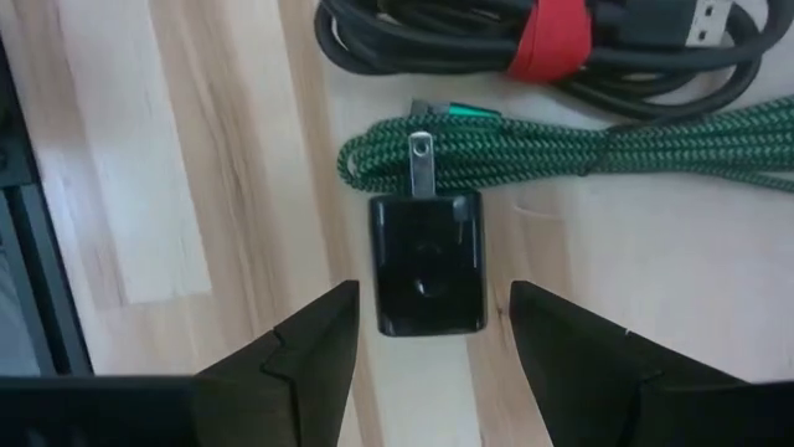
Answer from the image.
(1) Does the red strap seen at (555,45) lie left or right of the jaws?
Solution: right
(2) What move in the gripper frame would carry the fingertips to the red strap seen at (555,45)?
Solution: 1.2 inches right; 2.5 inches up; 0.7 inches forward
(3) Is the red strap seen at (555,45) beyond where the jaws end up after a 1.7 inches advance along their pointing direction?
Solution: No
